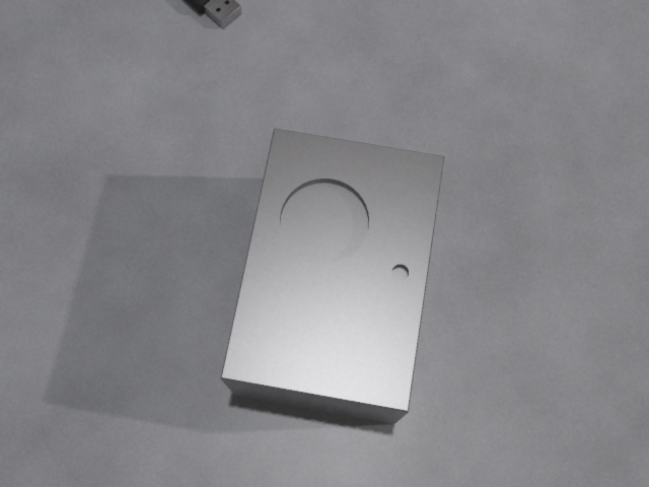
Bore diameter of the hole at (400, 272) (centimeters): 0.6 cm
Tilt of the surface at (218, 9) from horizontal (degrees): 1 degree
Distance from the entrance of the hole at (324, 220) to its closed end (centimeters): 0.4 cm
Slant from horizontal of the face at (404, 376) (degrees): 0 degrees
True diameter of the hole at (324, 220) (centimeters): 3.1 cm
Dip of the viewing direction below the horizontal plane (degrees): 73 degrees
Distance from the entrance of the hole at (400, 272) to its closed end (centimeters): 0.4 cm
